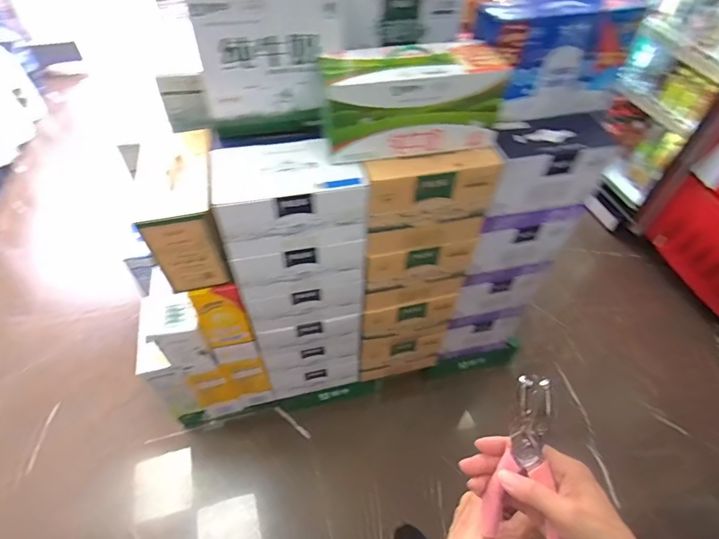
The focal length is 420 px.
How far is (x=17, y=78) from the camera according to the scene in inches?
84.52

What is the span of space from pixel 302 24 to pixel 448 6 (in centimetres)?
30.9

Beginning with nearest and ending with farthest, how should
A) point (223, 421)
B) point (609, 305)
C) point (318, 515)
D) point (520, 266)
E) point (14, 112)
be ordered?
1. point (520, 266)
2. point (318, 515)
3. point (223, 421)
4. point (609, 305)
5. point (14, 112)

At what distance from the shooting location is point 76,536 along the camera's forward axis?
1177 mm

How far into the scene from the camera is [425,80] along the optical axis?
0.709m

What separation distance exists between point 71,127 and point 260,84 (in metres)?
2.144

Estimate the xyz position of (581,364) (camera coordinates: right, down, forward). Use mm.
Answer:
(795, 340, 1513)

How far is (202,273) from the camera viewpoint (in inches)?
33.97

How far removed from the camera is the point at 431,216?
87.2 cm

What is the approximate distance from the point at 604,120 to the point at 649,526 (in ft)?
5.429

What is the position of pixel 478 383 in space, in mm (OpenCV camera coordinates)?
(424, 407, 1506)

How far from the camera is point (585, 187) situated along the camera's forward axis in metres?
0.946

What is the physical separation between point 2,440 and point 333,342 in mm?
1129

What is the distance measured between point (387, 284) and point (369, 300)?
0.066 meters

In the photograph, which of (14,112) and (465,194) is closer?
(465,194)

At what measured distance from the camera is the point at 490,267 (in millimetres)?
1075

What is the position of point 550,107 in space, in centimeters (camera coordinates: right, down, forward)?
(39.2, -33.2, 86.6)

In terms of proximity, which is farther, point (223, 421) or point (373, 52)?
point (223, 421)

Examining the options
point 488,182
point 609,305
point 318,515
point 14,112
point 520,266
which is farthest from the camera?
point 14,112

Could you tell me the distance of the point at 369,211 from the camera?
81.2 cm

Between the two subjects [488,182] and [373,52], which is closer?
[373,52]

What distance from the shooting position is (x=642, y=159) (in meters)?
1.806

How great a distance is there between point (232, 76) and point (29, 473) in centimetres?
133.4
